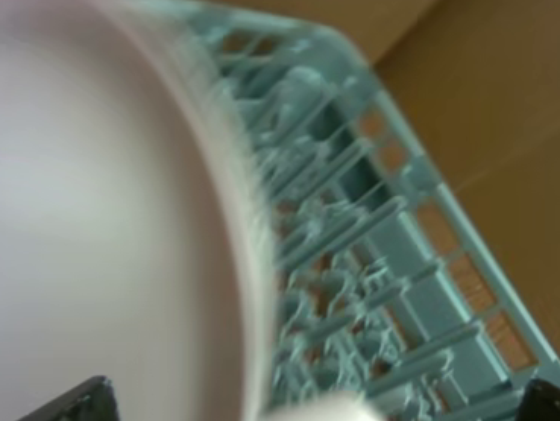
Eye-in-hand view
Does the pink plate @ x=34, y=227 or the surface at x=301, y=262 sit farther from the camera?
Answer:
the surface at x=301, y=262
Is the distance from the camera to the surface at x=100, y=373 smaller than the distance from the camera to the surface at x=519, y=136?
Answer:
yes
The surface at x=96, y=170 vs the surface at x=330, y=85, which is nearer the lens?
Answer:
the surface at x=96, y=170
